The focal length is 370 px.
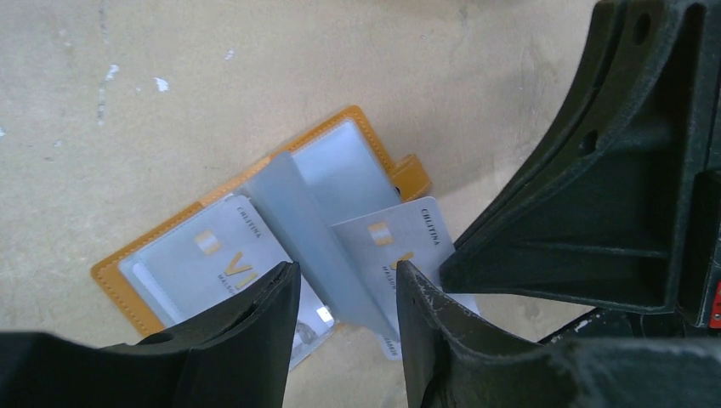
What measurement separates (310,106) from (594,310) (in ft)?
0.845

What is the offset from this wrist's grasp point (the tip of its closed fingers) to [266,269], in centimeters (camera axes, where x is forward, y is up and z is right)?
(3.8, -0.7, -4.3)

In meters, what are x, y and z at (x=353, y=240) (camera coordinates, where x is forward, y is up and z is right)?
(0.163, -0.014, -0.006)

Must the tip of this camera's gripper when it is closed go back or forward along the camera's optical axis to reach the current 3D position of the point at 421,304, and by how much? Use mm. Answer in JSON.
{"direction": "back", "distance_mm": 53}

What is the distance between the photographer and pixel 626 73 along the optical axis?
102mm

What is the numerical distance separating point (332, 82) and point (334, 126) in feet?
0.083

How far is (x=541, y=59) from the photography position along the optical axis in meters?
0.260

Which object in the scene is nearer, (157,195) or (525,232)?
(525,232)

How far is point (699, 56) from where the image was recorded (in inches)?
3.52

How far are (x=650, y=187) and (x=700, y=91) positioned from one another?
1.36 inches

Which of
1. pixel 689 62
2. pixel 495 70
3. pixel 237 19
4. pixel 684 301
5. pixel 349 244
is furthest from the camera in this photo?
pixel 495 70

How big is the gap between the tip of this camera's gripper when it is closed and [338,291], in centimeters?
3.8

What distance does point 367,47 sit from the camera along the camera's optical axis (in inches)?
8.53

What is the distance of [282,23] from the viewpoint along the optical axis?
200mm

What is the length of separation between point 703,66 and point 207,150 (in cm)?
19.3

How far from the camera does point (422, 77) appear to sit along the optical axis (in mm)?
229

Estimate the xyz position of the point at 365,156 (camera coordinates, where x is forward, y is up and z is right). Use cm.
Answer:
(20.6, 2.9, 0.0)

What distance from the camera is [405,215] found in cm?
14.7

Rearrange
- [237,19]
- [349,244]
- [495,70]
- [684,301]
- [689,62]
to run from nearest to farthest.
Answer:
[689,62] < [684,301] < [349,244] < [237,19] < [495,70]

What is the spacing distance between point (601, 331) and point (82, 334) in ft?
1.091

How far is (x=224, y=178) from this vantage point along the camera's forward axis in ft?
0.630

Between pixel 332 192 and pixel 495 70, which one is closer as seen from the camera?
pixel 332 192

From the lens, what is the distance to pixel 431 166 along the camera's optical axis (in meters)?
0.232

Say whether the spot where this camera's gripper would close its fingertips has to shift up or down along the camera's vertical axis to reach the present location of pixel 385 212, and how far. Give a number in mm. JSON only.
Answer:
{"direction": "up", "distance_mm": 23}

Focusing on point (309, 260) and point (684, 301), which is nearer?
point (684, 301)

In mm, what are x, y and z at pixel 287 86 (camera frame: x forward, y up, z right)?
(202, 67, -43)

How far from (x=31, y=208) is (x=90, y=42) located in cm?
8.2
